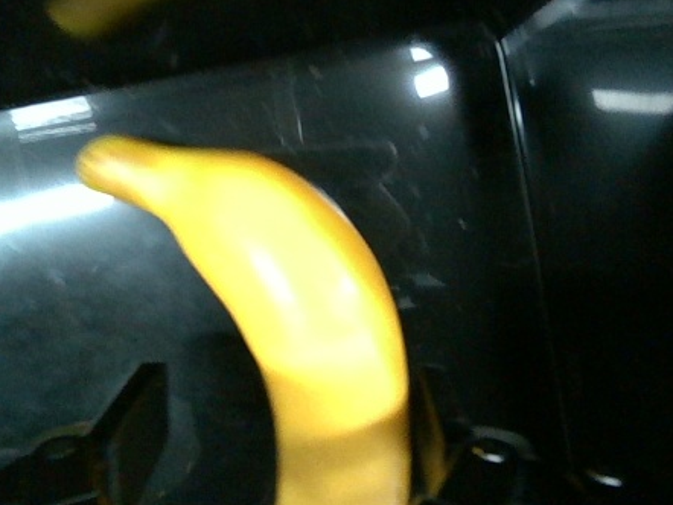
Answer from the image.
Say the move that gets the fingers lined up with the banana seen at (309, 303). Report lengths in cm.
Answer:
0.6 cm right; 3.9 cm up
